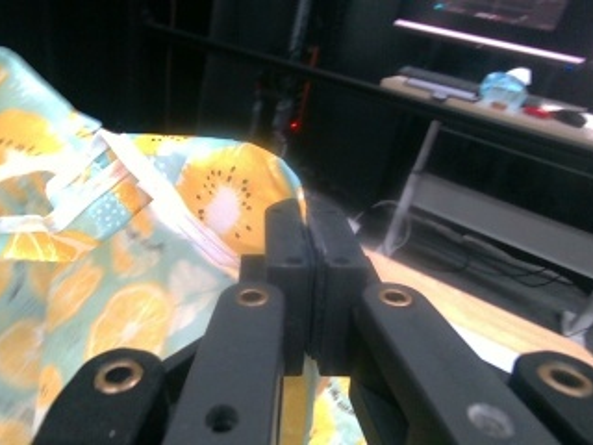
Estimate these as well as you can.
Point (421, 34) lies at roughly 144.2 cm from the camera.
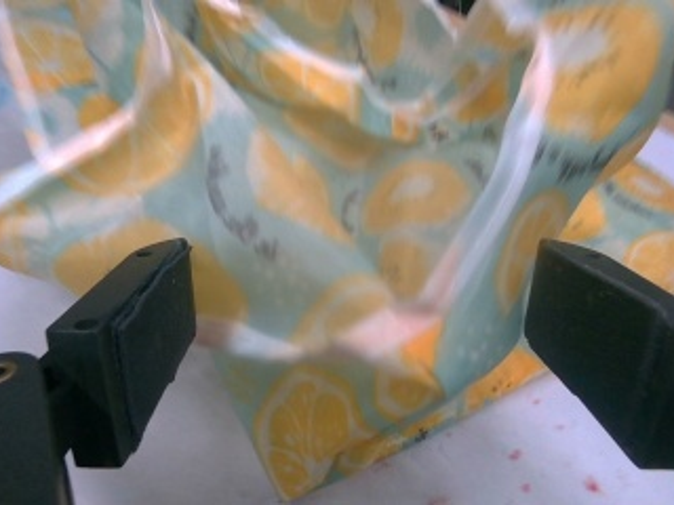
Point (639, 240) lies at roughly 24.6 cm from the camera.
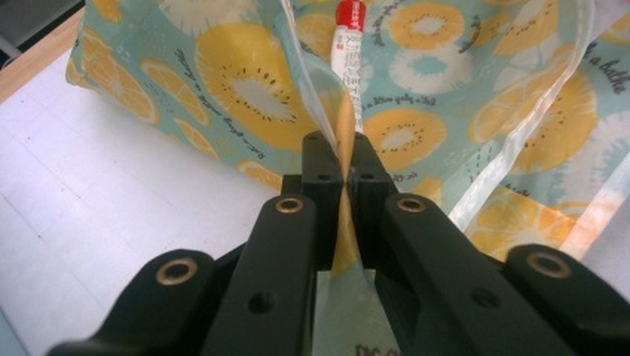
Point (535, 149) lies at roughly 15.5 cm from the camera.
